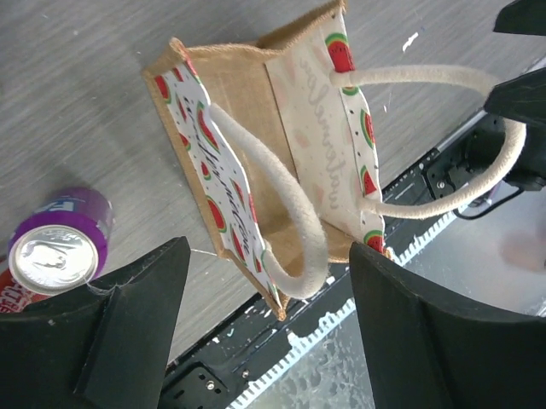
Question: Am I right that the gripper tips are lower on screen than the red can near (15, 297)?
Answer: no

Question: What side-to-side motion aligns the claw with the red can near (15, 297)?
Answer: left 8.4 in

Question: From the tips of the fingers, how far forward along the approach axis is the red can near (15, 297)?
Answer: 1.3 in

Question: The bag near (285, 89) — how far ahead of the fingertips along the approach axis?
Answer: 9.5 in

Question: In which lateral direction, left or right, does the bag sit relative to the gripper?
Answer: right

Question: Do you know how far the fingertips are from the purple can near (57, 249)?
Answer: 6.8 in

